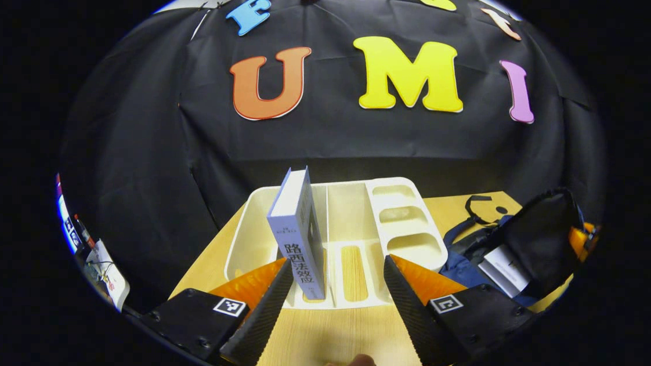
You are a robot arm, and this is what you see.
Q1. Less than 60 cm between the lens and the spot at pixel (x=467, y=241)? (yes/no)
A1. Yes

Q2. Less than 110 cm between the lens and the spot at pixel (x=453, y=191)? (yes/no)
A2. Yes

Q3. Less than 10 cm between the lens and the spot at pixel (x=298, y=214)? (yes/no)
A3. No

